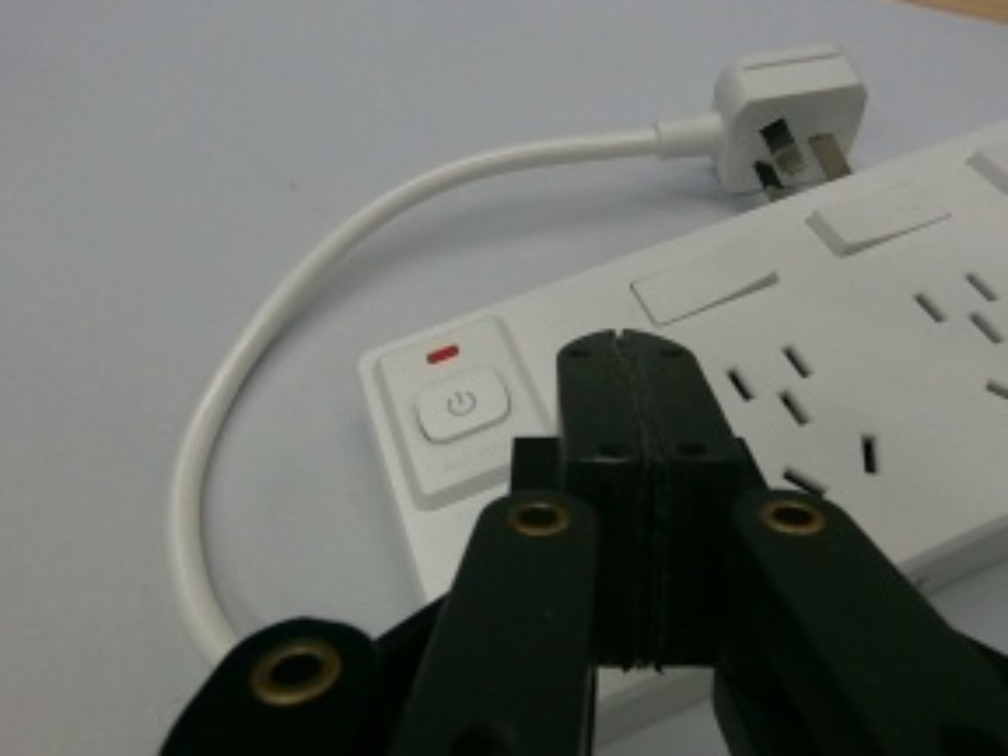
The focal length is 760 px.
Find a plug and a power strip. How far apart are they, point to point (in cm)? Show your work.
Plug: pixel (775, 131), depth: about 19.3 cm
Power strip: pixel (985, 330), depth: about 15.1 cm
Offset across the image: about 6.0 cm
Depth offset = 19.3 - 15.1 = 4.2 cm
Straight-line distance = sqrt(offset across the image^2 + depth offset^2) = sqrt(6.0^2 + 4.2^2) = 7.3 cm
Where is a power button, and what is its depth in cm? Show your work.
Pixel: (460, 404)
Opposite edges: (422, 421), (503, 388)
Size in the image = sqrt((503 - 422)^2 + (421 - 388)^2) = 87 px
True size: about 1.7 cm
Distance = focal length * true size / size in the image = 760 * 1.7 / 87 = 14.9 cm
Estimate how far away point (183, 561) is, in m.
0.16
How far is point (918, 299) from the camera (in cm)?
15.7
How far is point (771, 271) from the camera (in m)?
0.16
